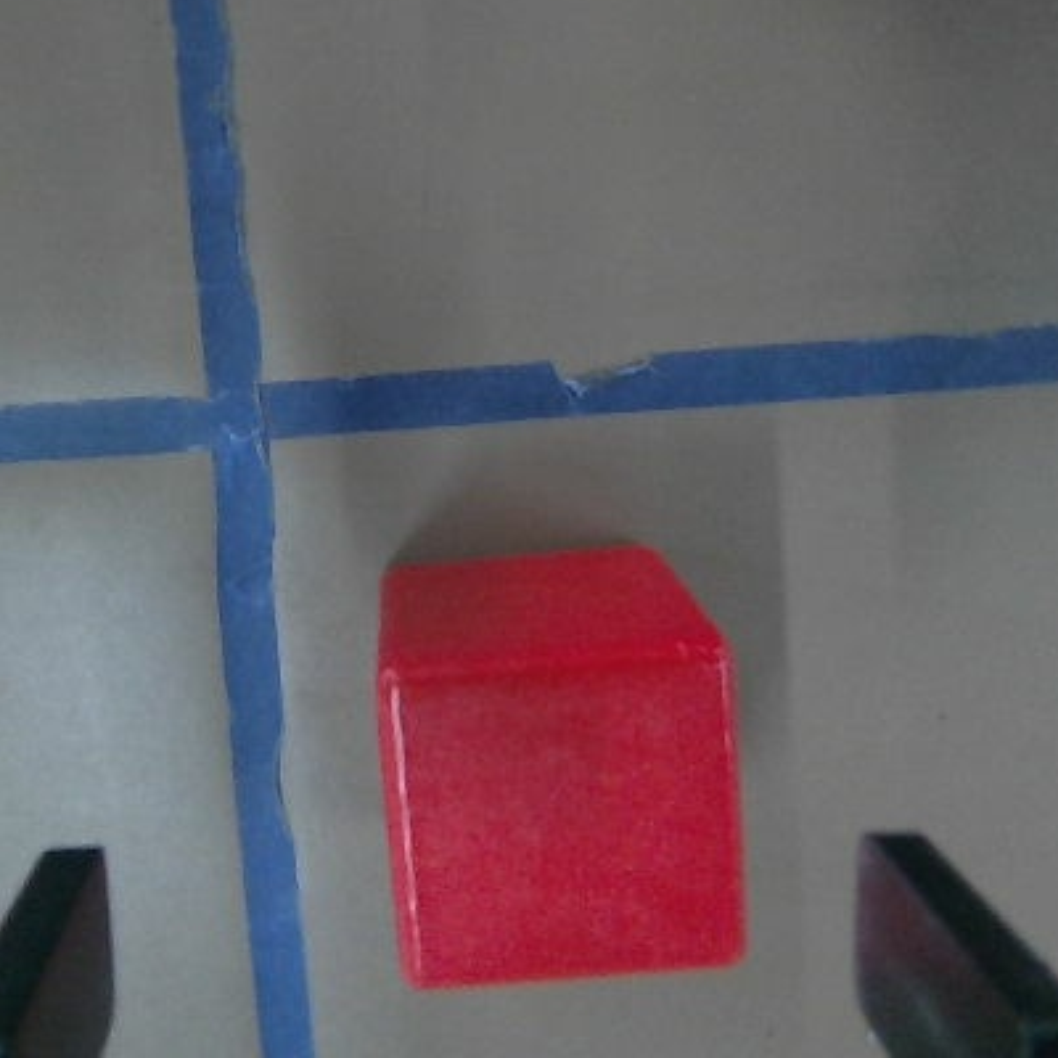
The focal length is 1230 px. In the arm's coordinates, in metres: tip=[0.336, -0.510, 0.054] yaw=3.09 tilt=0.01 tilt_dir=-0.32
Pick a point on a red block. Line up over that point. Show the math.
Red block: pixel (556, 712)
Spot straight below the gripper: (469, 831)
Offset right in the picture ≈ 0.012 m
Offset up in the picture ≈ 0.018 m
Picture right, in the arm's axes = (cos(yaw), sin(yaw)) = (cos(3.09), sin(3.09)) = (-0.999, 0.052)
Picture up, in the arm's axes = (-sin(yaw), cos(yaw)) = (-0.052, -0.999)
Move = offset right × picture right + offset up × picture up = 0.012 × (-0.999, 0.052) + 0.018 × (-0.052, -0.999) = (-0.013, -0.017) m
New position = tip + move = (0.336, -0.510) + (-0.013, -0.017) = (0.323, -0.527) m
Length of the move = √((-0.013)² + (-0.017)²) = 0.021 m
Lined up before moving (within 0.02 m)? 0.021 ≥ 0.02, so no
